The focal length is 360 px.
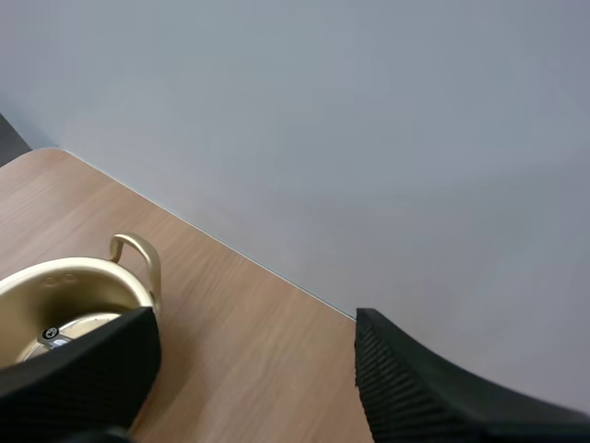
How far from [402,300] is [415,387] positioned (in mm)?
194

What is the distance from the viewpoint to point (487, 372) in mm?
264

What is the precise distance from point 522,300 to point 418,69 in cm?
13.3

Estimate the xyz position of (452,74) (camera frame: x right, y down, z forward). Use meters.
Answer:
(0.053, -0.052, 0.122)

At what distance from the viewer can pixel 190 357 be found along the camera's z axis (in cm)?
31.5

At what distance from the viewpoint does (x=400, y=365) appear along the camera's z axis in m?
0.08

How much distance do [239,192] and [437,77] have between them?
0.18 meters

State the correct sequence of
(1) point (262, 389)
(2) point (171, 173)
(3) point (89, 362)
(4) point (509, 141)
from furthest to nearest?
(2) point (171, 173), (1) point (262, 389), (4) point (509, 141), (3) point (89, 362)

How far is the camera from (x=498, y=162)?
13.6cm

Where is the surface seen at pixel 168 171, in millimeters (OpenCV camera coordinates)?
(-119, -50, 329)

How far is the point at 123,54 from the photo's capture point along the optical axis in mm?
229

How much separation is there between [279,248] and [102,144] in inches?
9.07

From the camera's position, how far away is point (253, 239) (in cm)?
33.4

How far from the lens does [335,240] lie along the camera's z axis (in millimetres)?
249

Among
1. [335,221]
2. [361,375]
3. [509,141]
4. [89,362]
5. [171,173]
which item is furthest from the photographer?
[171,173]

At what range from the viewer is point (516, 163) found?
132 millimetres

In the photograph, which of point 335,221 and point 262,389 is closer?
point 335,221

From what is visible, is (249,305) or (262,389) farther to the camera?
(249,305)

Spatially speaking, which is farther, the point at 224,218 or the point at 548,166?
the point at 224,218

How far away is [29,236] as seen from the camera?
39.7 centimetres

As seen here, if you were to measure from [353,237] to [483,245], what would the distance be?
8.1 centimetres

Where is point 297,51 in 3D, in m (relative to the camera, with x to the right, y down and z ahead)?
(0.000, -0.074, 0.151)

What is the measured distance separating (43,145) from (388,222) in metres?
0.55
